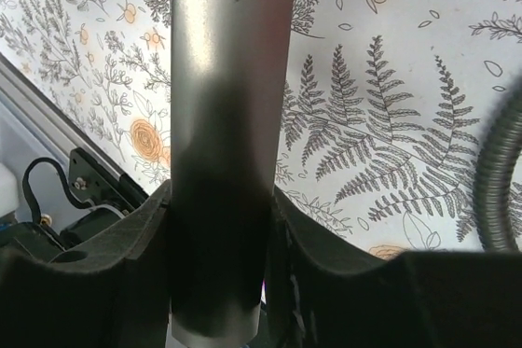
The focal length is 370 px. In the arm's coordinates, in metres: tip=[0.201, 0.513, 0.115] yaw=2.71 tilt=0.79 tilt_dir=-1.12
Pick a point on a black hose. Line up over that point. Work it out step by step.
Black hose: pixel (501, 146)
Going straight down, the gripper lands at: (318, 123)
Gap right in the picture: about 0.087 m
Gap up in the picture: about 0.012 m (as if seen from straight overhead; perspective puts the point's pixel below the landing spot)
Picture right, in the arm's axes = (cos(yaw), sin(yaw)) = (cos(2.71), sin(2.71)) = (-0.908, 0.418)
Picture up, in the arm's axes = (-sin(yaw), cos(yaw)) = (-0.418, -0.908)
Move = gap right * picture right + gap up * picture up = 0.087 * (-0.908, 0.418) + 0.012 * (-0.418, -0.908) = (-0.084, 0.025) m
New position = tip + move = (0.201, 0.513) + (-0.084, 0.025) = (0.117, 0.538) m
Distance to move = sqrt((-0.084)^2 + 0.025^2) = 0.088 m
Lined up before moving (within 0.02 m)? 0.088 >= 0.02, so no
